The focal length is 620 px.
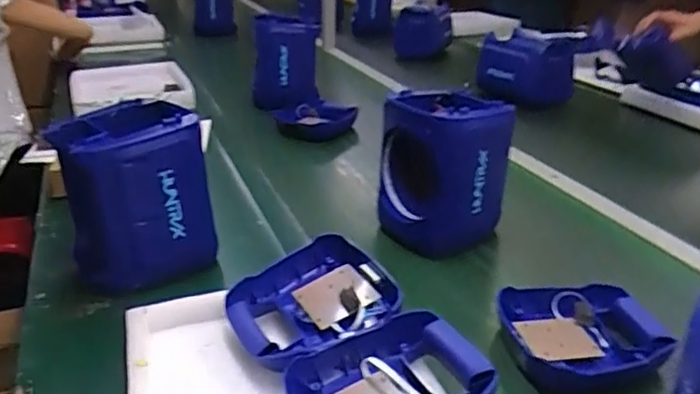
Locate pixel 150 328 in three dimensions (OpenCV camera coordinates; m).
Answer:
(-0.235, 0.154, 0.730)

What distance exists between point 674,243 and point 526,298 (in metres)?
0.452

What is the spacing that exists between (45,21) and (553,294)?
1.873 m

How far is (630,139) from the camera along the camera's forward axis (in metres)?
1.628

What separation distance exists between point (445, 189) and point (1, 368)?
1232 millimetres

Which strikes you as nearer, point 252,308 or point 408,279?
point 252,308

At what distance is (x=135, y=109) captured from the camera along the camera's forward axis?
879 millimetres

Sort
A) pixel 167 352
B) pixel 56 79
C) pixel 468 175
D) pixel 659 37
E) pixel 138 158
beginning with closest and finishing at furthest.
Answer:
pixel 167 352 < pixel 138 158 < pixel 468 175 < pixel 659 37 < pixel 56 79

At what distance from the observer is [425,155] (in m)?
0.908

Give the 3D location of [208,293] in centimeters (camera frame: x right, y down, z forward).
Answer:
(-17.3, 11.8, 75.9)

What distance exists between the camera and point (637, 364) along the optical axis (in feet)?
2.225

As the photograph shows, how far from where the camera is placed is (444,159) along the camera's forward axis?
884mm

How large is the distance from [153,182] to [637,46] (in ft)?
3.908

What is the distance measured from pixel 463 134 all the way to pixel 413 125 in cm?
8.7

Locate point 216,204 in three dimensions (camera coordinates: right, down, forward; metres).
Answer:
(-0.223, 0.012, 1.031)

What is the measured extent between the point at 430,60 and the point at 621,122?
3.307 feet

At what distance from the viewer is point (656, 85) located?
1554 mm

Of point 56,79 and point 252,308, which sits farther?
point 56,79

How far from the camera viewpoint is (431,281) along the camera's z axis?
1.019 metres

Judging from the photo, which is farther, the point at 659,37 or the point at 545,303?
the point at 659,37

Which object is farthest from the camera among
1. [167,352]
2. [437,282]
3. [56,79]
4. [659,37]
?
[56,79]

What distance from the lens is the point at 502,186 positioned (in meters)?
0.973

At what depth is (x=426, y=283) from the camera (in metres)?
1.021
